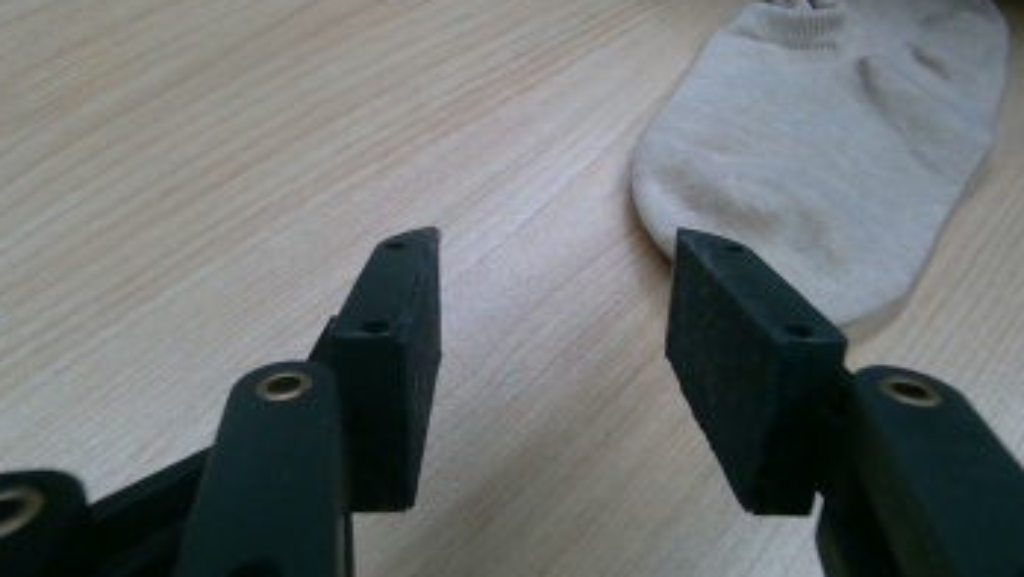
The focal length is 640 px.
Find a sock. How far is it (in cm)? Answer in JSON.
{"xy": [813, 148], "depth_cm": 18.8}
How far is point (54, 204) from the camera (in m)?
0.169
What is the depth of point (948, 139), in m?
0.184
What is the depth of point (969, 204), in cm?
18.4
